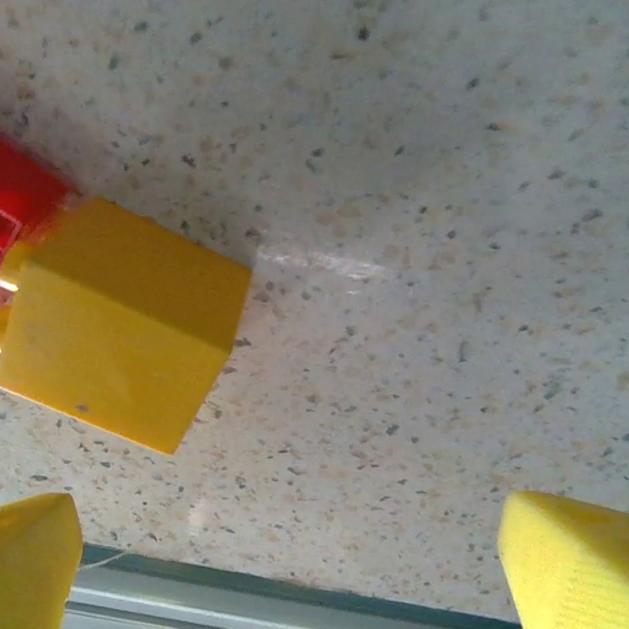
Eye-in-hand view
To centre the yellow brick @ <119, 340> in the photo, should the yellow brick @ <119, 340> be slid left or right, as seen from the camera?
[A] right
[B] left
A

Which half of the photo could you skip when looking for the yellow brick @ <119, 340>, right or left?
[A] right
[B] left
A

